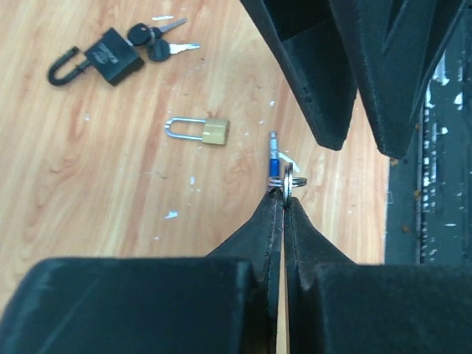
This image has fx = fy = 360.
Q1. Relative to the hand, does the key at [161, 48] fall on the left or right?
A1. left

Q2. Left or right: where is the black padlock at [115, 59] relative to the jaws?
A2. left

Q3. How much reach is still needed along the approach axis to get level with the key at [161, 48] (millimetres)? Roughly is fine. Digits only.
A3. 296

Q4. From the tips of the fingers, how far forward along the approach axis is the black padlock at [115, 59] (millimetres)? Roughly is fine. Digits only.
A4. 269

